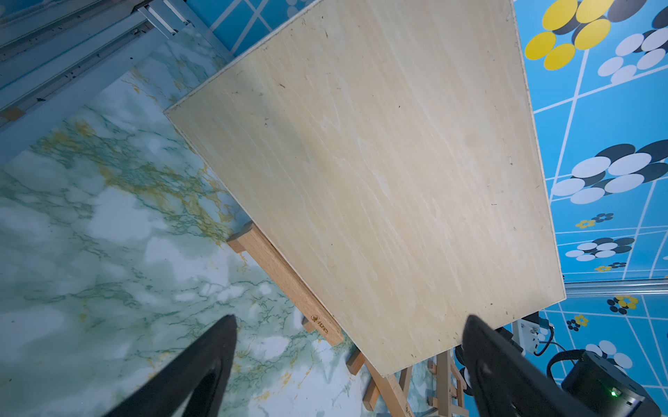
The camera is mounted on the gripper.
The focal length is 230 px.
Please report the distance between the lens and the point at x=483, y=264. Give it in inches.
The camera is 11.5 inches from the point at x=483, y=264.

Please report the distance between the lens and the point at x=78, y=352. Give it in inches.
The camera is 6.8 inches from the point at x=78, y=352.

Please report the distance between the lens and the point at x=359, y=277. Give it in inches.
The camera is 11.5 inches from the point at x=359, y=277.

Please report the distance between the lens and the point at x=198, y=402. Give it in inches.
The camera is 3.1 inches from the point at x=198, y=402.

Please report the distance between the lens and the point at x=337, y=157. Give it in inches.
The camera is 9.0 inches from the point at x=337, y=157.

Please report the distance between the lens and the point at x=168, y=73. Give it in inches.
The camera is 10.7 inches from the point at x=168, y=73.

